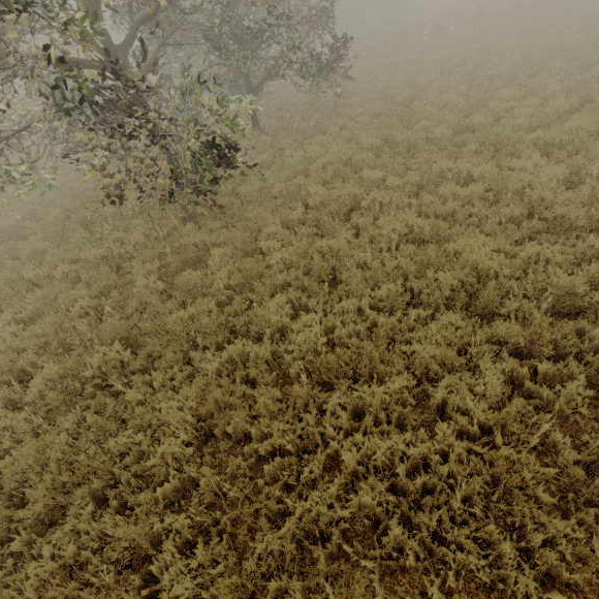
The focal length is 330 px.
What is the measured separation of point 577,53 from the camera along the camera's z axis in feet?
51.1

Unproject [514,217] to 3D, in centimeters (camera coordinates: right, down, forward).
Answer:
(433, -165, 651)

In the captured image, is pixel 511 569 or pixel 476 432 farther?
pixel 476 432

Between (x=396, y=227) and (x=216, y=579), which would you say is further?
(x=396, y=227)

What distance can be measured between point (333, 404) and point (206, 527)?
1941mm

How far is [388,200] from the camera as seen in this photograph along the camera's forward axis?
7.57 m

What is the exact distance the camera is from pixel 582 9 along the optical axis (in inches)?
939

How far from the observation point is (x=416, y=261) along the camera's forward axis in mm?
5865

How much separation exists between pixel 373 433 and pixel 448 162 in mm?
7196

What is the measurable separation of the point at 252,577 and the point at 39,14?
7220mm

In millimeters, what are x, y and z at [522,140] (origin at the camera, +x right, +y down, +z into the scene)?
(6289, -4479, 9138)

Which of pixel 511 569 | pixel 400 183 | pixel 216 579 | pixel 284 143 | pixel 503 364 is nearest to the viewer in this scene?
pixel 511 569

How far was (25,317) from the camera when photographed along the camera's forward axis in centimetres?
725

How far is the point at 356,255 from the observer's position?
635cm

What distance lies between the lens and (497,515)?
127 inches

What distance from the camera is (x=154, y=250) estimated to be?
25.9 feet

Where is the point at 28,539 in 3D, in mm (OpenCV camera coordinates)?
(-3061, 2714, 3834)

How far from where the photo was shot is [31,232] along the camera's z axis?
36.3 feet

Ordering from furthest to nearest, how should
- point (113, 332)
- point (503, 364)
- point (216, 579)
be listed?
point (113, 332) → point (503, 364) → point (216, 579)

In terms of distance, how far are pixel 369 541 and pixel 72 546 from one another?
2970 millimetres

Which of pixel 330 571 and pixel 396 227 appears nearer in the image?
pixel 330 571

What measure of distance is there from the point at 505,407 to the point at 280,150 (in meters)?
11.8
